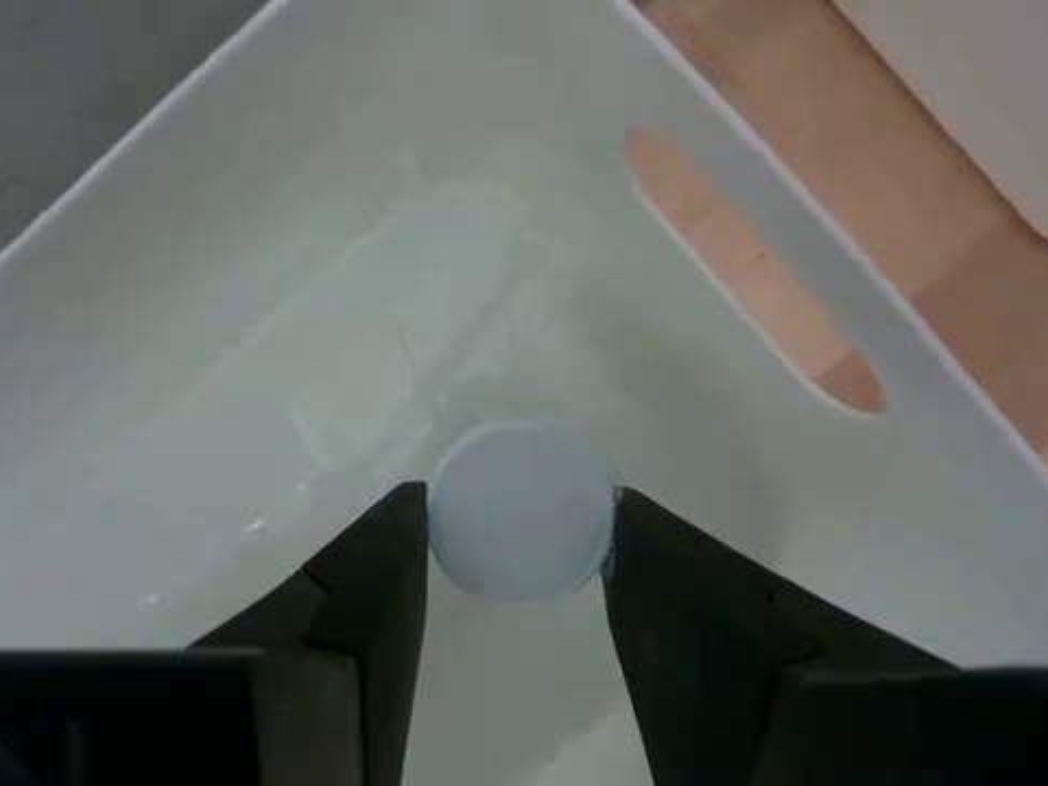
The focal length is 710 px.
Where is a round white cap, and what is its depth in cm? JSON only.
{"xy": [516, 507], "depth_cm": 9.8}
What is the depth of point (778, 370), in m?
0.17
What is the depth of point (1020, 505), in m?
0.09
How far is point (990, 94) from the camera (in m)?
0.15
